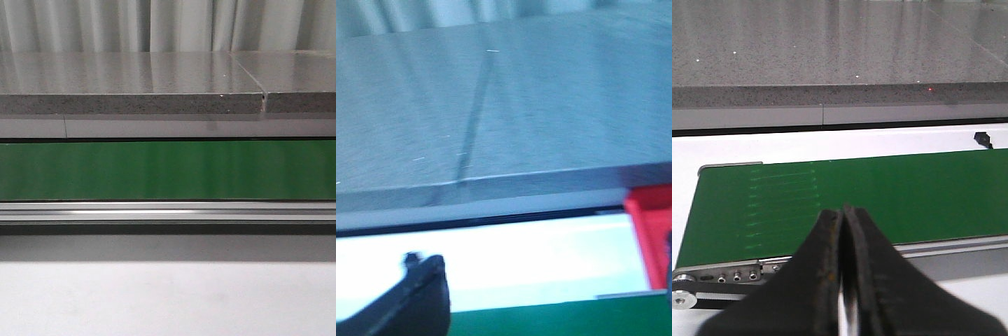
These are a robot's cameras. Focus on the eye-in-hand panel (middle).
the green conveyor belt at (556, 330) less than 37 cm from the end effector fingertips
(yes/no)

Yes

